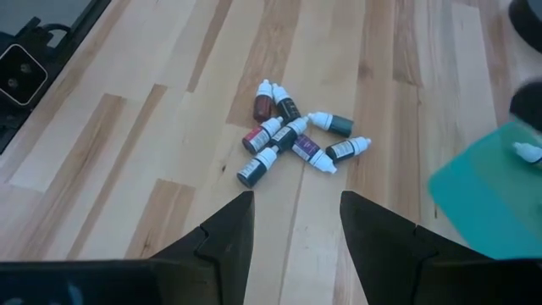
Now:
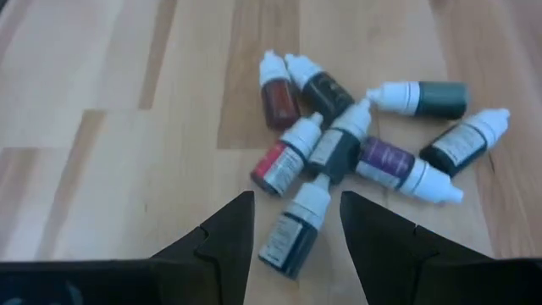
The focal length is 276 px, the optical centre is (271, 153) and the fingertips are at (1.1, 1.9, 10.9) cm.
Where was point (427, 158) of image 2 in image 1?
[327, 151]
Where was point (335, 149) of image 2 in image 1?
[285, 135]
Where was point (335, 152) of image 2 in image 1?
[285, 137]
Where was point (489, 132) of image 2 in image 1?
[356, 147]
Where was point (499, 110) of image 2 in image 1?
[366, 138]
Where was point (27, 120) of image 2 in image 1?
[119, 80]
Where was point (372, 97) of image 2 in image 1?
[309, 116]
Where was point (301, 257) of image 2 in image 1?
[257, 176]
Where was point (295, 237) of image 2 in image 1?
[256, 166]
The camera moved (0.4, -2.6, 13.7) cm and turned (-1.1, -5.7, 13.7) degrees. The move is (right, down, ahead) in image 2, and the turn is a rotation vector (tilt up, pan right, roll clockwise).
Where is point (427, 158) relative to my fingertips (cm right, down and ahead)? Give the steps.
Match in image 1: (327, 151)
Lens distortion: small
Without the rotation = (327, 151) rotated by (1.1, 5.7, -13.7) degrees = (353, 129)
Disparity in x = 353 − 427 = -74 px
Pixels from centre = 353 − 271 = 82 px
Depth = (focal length × move right − pixels from centre × move ahead) / disparity = (276 × 0.4 − 82 × 13.7) / (-74) = (110.4 − 1123.4) / (-74) = -1013 / (-74) = 13.7 cm
Right of the camera = (x − centre x) × depth / focal length = (427 − 271) × 13.7 / 276 = 7.7 cm
Down from the camera = (y − centre y) × depth / focal length = (158 − 153) × 13.7 / 276 = 0.2 cm
From the fingertips = (right, down, depth) − fingertips = (7.7, 0.2, 13.7) − (1.1, 1.9, 10.9) = (6.6, -1.7, 2.8) cm
Would the fingertips close on that exact spot? no
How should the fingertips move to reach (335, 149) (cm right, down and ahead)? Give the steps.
Match in image 1: (285, 135)
Lens distortion: small
Without the rotation = (285, 135) rotated by (1.1, 5.7, -13.7) degrees = (307, 123)
Disparity in x = 307 − 335 = -28 px
Pixels from centre = 307 − 271 = 36 px
Depth = (focal length × move right − pixels from centre × move ahead) / disparity = (276 × 0.4 − 36 × 13.7) / (-28) = (110.4 − 493.2) / (-28) = -382.8 / (-28) = 13.7 cm
Right of the camera = (x − centre x) × depth / focal length = (335 − 271) × 13.7 / 276 = 3.2 cm
Down from the camera = (y − centre y) × depth / focal length = (149 − 153) × 13.7 / 276 = -0.2 cm
From the fingertips = (right, down, depth) − fingertips = (3.2, -0.2, 13.7) − (1.1, 1.9, 10.9) = (2.1, -2.1, 2.8) cm
Would the fingertips close on that exact spot? no
